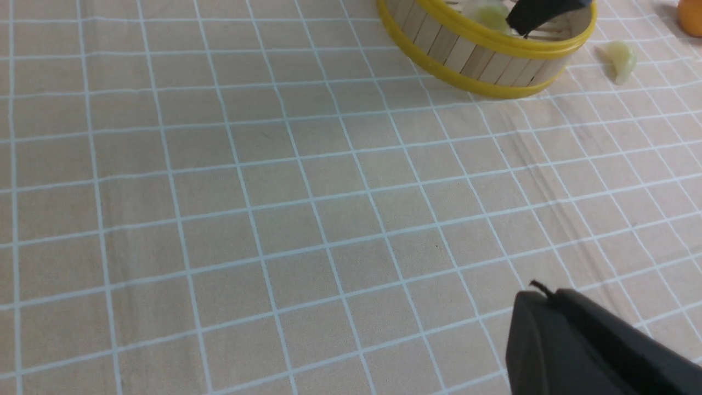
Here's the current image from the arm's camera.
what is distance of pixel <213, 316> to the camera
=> ~0.319 m
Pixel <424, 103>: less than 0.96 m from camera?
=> Yep
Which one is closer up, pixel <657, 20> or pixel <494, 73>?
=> Pixel <494, 73>
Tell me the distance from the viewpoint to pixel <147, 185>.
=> ~0.356 m
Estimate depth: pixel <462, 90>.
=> ~0.514 m
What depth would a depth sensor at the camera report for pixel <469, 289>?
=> ~0.387 m
